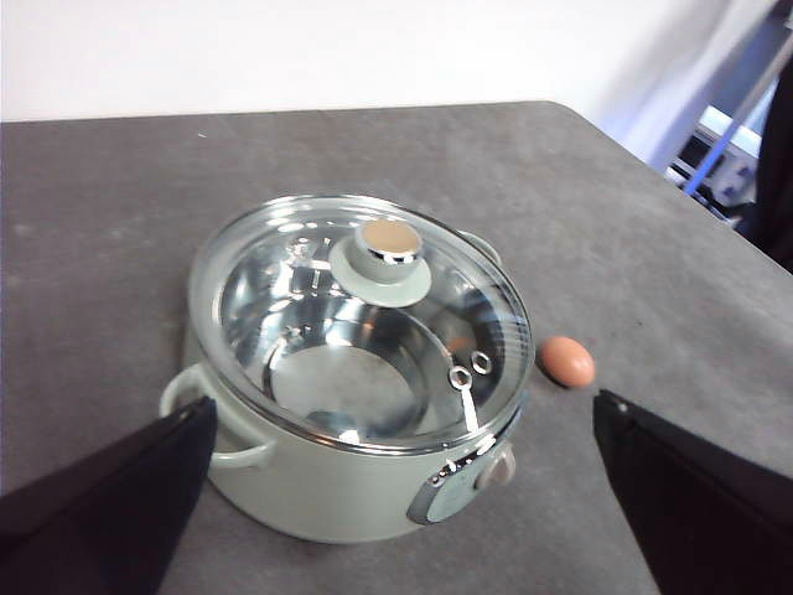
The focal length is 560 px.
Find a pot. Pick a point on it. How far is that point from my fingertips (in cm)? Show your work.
Where the fingertips would meet: pixel (405, 411), depth ≈ 13.3 cm
Pot: pixel (336, 497), depth ≈ 33.8 cm
Ahead = object depth - fingertip depth = 33.8 - 13.3 = 20.5 cm
Right of the fingertips ≈ -4.2 cm
Down from the fingertips ≈ 9.3 cm
Total distance = sqrt(ahead^2 + right^2 + down^2) = sqrt(20.5^2 + (-4.2)^2 + 9.3^2) = 22.9 cm
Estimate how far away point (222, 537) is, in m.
0.391
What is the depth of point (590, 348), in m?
0.633
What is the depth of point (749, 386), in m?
0.654
